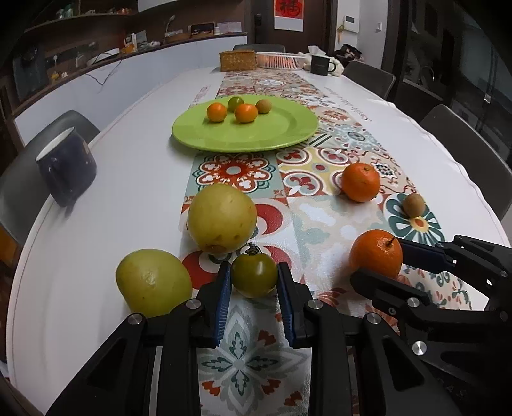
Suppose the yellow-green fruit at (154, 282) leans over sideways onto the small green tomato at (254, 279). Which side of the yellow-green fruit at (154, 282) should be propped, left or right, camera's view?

Right

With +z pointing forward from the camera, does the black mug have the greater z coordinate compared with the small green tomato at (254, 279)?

Yes

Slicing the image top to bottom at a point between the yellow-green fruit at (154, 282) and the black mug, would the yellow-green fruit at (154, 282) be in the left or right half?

Left

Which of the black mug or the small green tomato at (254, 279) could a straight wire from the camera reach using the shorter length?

The small green tomato

